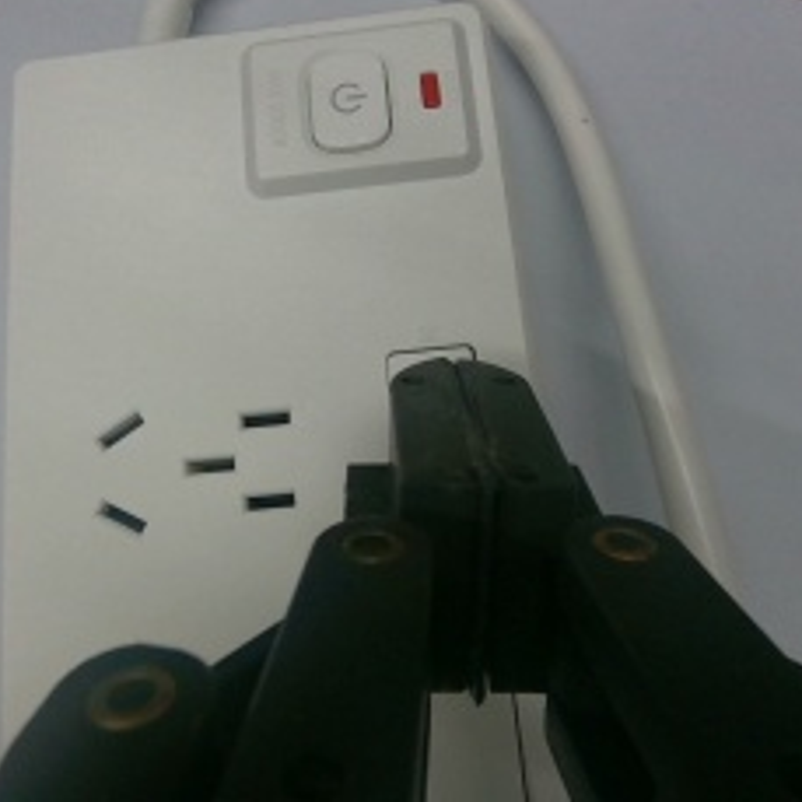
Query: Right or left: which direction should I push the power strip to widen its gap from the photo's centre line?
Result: left
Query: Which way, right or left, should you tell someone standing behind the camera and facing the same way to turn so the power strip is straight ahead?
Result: left
